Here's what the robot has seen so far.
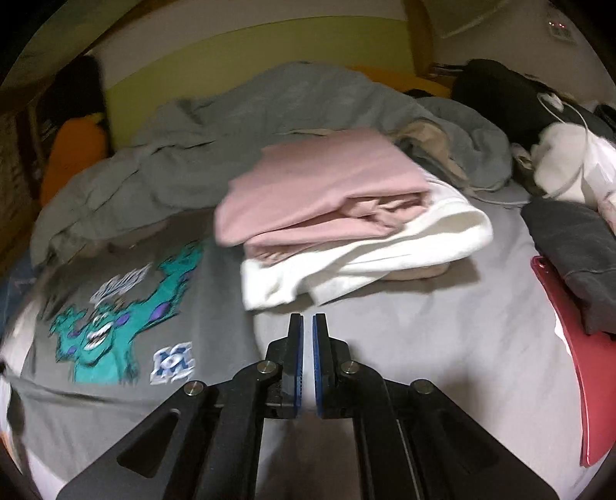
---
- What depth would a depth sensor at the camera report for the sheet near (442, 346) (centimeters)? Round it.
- 15 cm
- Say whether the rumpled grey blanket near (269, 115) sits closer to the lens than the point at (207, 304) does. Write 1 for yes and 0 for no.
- 0
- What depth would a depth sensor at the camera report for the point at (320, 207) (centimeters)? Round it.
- 18 cm
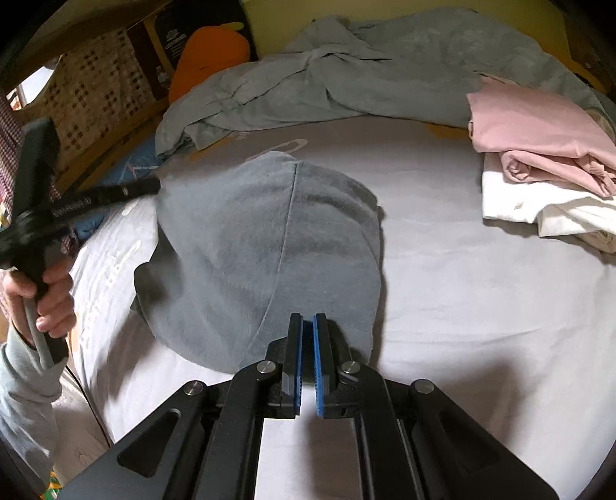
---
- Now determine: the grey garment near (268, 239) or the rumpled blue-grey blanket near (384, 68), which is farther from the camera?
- the rumpled blue-grey blanket
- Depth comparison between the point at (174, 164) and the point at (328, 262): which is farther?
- the point at (174, 164)
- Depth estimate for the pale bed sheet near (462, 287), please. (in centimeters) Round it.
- 14 cm
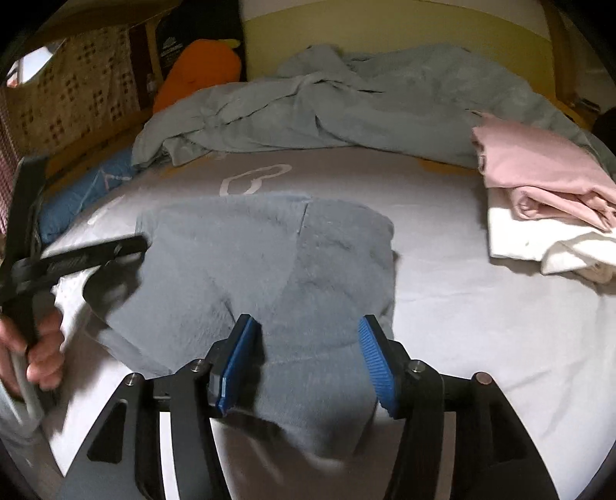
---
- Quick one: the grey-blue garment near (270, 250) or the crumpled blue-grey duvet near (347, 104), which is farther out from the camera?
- the crumpled blue-grey duvet
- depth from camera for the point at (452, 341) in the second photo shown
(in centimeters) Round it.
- 12 cm
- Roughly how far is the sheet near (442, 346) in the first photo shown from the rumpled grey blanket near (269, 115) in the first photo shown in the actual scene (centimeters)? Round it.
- 65 cm
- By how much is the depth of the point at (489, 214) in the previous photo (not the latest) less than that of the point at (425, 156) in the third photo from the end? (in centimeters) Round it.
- 19 cm
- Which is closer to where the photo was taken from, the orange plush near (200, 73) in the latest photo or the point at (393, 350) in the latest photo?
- the point at (393, 350) in the latest photo
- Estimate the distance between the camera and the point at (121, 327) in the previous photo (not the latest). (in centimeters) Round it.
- 22 cm
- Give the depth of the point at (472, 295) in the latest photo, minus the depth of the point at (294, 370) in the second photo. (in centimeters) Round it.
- 6 cm
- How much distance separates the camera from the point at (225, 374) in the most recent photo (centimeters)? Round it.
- 7 cm
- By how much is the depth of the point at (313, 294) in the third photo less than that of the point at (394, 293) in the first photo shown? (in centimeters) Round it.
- 7 cm
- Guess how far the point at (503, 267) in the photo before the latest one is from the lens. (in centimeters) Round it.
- 14 cm
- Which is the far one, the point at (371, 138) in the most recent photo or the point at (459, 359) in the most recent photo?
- the point at (371, 138) in the most recent photo
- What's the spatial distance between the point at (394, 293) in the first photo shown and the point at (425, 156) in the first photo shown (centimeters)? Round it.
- 28 cm
